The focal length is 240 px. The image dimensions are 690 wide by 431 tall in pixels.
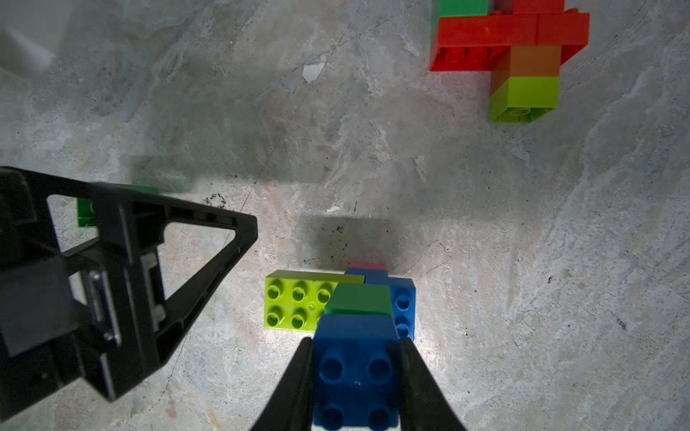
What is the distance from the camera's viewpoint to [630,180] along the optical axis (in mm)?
190

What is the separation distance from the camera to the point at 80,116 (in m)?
0.234

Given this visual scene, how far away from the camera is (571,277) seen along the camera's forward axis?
19.4cm

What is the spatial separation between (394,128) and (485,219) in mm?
104

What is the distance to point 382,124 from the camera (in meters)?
0.207

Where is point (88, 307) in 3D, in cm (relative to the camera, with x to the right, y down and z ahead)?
(-9.9, 3.3, 9.0)

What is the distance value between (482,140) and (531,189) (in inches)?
2.12

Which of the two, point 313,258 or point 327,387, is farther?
point 313,258

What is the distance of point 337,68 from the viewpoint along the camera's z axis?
21.1cm

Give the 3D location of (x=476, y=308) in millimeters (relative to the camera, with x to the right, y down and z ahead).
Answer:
(103, 74, 201)

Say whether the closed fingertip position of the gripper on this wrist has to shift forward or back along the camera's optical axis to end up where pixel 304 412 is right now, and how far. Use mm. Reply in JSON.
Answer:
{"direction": "back", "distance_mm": 20}

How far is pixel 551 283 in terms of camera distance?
19.5cm

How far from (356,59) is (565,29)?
0.489ft

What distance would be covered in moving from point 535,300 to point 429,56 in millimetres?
207

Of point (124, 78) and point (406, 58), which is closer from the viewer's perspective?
point (406, 58)

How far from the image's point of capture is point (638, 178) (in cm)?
18.9

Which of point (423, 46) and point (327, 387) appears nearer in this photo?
point (327, 387)

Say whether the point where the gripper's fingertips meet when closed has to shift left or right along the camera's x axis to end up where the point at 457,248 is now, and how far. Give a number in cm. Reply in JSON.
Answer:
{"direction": "right", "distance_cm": 8.8}

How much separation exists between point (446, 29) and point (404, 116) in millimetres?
61

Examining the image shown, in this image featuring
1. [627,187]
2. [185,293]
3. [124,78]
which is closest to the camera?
[185,293]

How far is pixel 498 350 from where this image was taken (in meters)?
0.199

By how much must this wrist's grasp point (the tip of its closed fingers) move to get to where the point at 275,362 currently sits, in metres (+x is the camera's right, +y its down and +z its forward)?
(-0.068, 0.074, 0.121)

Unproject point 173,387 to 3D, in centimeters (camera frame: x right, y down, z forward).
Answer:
(-16.7, 15.2, 22.6)

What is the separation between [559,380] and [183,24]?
1.431ft

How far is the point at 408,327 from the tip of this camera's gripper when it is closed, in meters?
0.066

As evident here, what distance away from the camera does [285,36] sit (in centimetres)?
21.5

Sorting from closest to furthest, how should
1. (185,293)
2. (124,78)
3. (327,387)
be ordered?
(327,387) < (185,293) < (124,78)
